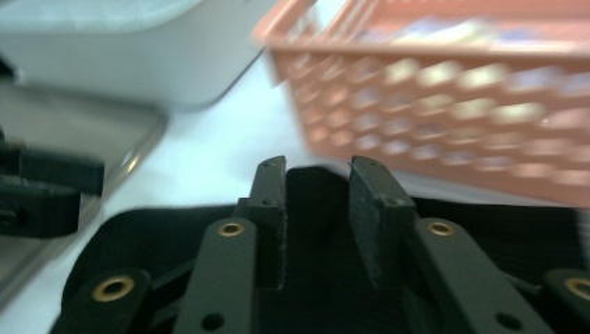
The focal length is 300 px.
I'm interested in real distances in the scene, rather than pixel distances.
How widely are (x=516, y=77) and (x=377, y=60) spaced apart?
4.9 cm

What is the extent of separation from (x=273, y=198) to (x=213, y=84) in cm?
20.0

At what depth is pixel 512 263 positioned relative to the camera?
10.3cm

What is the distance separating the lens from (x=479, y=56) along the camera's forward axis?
105mm

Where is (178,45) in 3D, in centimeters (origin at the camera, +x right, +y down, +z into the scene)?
(-8.2, -8.6, 21.4)

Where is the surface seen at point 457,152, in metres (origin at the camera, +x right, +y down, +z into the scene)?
(0.078, -0.007, 0.144)

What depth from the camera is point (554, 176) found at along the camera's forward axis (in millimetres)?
131

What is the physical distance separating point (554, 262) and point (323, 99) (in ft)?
0.367

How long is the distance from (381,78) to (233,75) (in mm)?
171

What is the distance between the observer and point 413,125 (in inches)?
5.61

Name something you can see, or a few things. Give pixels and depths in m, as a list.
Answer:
- black sock [159,235]: 0.178 m

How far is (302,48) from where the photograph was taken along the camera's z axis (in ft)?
0.427

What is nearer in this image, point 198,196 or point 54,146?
point 198,196

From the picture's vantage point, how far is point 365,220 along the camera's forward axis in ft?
0.264

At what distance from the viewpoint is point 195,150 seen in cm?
22.7

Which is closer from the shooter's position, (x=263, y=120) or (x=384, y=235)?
(x=384, y=235)

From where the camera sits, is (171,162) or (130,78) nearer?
(171,162)

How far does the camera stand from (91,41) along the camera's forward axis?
0.767ft
